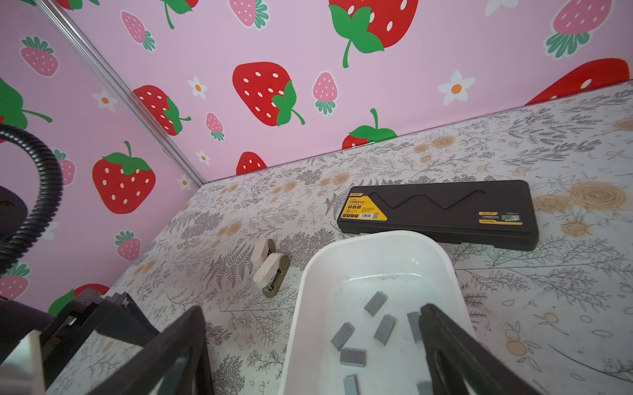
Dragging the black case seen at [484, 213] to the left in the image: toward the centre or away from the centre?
Toward the centre
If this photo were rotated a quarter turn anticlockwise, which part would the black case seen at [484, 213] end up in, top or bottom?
Top
